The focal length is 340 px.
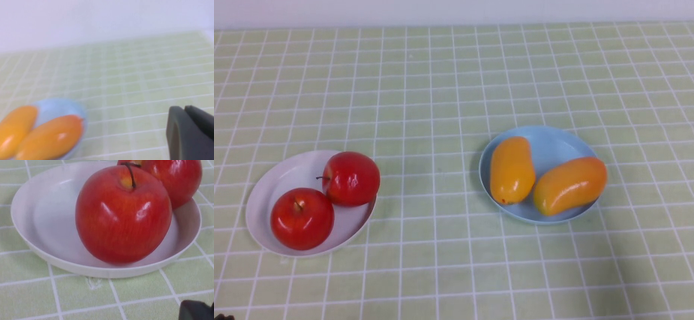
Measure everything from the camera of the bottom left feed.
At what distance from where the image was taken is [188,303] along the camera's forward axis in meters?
0.110

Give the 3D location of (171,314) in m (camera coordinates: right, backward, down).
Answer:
(0.050, -0.268, 0.058)

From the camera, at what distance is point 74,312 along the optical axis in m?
0.261

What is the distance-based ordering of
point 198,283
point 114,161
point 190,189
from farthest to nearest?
point 114,161, point 190,189, point 198,283

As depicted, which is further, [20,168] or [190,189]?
[20,168]

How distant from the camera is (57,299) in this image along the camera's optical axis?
27.0 cm

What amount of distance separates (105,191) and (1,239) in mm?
124

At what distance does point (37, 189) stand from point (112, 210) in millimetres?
142

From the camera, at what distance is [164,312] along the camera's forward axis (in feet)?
0.879

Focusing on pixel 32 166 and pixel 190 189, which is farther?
pixel 32 166

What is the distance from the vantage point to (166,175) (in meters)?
0.313

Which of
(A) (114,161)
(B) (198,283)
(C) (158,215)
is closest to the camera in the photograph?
(C) (158,215)

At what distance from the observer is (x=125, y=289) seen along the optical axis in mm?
283

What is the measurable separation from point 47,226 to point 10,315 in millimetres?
112

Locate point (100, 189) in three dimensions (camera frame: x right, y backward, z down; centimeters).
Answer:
(-0.5, -26.3, -3.9)

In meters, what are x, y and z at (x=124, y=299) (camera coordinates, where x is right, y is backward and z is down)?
(0.014, -0.275, 0.049)

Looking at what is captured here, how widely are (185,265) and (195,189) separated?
0.077 metres

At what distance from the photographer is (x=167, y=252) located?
318 mm

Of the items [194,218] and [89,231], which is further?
[194,218]

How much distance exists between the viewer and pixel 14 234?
329mm

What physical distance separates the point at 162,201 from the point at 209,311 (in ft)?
0.571

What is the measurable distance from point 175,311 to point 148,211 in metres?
0.082

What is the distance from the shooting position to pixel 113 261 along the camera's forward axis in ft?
0.927
